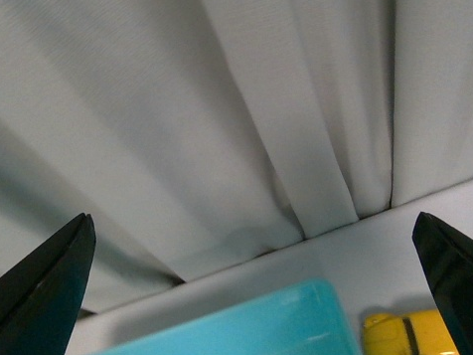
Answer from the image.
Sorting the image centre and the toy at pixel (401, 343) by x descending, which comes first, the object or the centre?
the object
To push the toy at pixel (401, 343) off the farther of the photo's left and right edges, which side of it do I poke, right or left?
right
